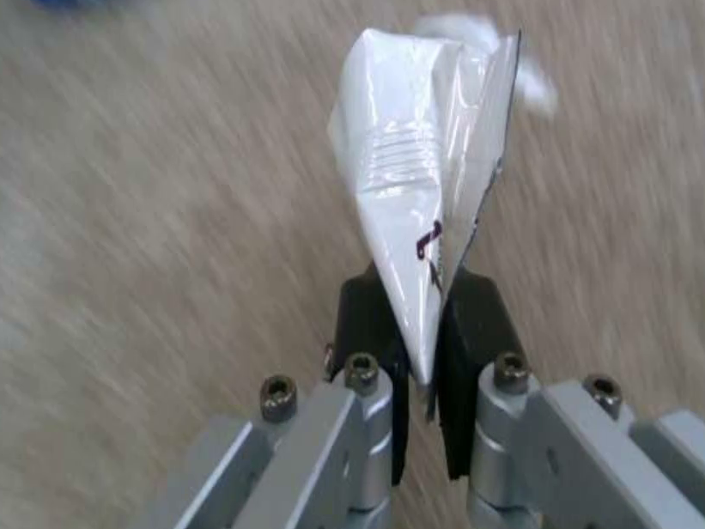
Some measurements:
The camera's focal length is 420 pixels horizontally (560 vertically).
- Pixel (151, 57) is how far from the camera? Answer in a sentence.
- From where the picture was taken, pixel (151, 57) is about 25.0 centimeters away.
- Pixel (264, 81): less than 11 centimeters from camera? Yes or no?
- no
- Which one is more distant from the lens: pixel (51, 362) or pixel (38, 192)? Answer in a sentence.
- From the camera's viewpoint, the farther of pixel (51, 362) and pixel (38, 192) is pixel (38, 192).
